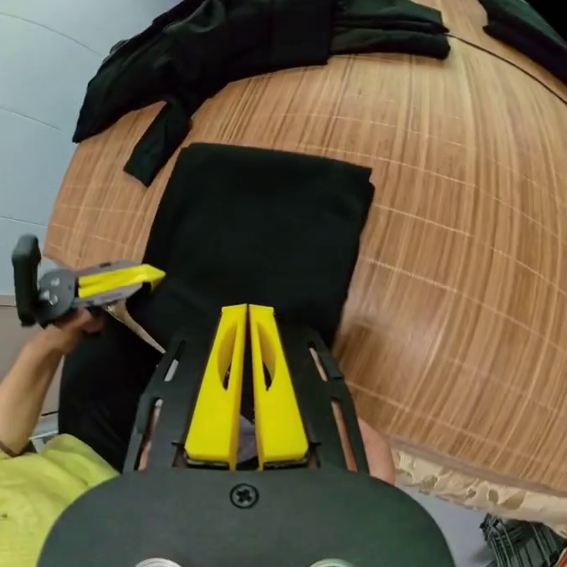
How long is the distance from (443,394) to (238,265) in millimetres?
344

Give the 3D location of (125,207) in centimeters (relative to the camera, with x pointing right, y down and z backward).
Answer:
(-40.9, -21.7, -50.9)

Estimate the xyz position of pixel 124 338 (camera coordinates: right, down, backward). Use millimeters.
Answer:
(-440, 142, -527)

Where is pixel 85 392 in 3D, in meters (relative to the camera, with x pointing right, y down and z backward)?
(-0.486, 0.259, -0.389)

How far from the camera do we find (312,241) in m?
0.296

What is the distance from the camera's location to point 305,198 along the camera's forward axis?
11.83 inches

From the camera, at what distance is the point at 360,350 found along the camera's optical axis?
0.999ft

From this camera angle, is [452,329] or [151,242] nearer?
[452,329]

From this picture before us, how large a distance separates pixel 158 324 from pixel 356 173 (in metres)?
0.390

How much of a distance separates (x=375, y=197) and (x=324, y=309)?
188 millimetres

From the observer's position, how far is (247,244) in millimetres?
329

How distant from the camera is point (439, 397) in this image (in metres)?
0.258

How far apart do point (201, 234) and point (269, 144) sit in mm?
211

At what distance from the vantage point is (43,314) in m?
0.239

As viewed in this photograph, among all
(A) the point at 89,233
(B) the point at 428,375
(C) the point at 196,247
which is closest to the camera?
(B) the point at 428,375

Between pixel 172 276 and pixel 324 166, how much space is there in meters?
0.293

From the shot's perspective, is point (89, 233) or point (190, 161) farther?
point (89, 233)

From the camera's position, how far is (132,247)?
1.554ft

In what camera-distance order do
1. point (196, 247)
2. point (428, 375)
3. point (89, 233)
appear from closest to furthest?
point (428, 375)
point (196, 247)
point (89, 233)

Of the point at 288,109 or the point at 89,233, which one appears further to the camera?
the point at 89,233

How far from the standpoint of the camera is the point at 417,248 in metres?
0.302

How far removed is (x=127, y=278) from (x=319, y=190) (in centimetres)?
33.8

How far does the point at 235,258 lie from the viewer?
0.334 meters
